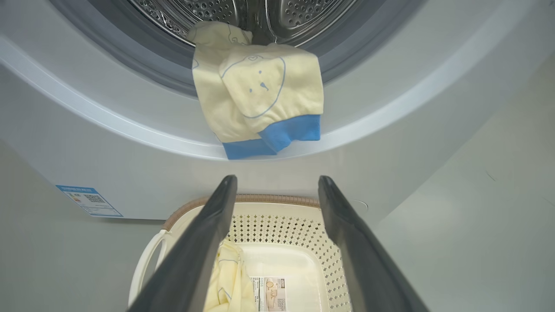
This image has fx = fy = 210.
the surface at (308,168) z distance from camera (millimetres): 299
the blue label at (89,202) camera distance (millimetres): 359
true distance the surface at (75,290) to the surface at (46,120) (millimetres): 312
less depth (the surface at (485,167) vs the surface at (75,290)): surface at (75,290)
